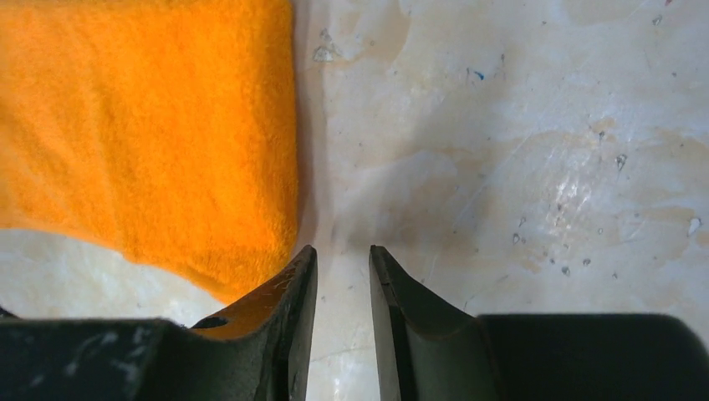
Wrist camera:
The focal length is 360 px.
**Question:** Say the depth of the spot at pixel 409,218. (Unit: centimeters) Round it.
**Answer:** 15cm

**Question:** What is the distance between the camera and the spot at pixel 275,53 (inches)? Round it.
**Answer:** 5in

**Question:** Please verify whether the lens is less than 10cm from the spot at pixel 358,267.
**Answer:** no

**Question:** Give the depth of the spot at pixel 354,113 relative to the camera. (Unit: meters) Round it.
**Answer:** 0.14m

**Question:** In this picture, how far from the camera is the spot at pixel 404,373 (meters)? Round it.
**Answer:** 0.06m

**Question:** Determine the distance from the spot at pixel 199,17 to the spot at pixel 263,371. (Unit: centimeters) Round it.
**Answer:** 13cm

